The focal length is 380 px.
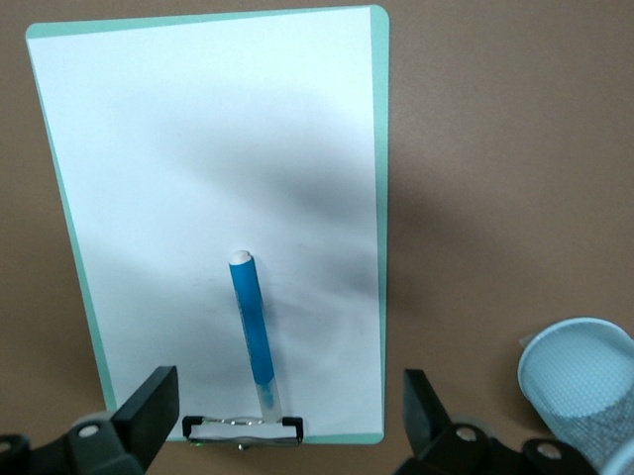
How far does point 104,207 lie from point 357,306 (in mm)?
188

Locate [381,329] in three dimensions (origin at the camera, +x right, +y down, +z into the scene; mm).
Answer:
(45, 65, 276)

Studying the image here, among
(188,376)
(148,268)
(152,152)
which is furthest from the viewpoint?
(188,376)

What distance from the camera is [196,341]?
0.29 metres

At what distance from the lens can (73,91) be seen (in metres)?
0.24

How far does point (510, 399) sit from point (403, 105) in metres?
0.23

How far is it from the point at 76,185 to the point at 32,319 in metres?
0.12

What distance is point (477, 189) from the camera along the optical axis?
0.25 metres

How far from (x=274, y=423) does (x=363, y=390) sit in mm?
74

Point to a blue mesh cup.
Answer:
(581, 380)

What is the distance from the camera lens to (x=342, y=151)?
0.803ft

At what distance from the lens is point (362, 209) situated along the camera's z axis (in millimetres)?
254

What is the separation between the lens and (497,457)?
10.0cm

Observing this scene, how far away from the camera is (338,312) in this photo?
27.4cm

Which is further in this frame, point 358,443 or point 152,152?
point 358,443

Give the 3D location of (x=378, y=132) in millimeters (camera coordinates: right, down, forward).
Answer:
(37, -67, 240)

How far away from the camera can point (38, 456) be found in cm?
10.3

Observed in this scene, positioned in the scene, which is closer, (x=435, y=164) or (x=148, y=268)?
(x=435, y=164)
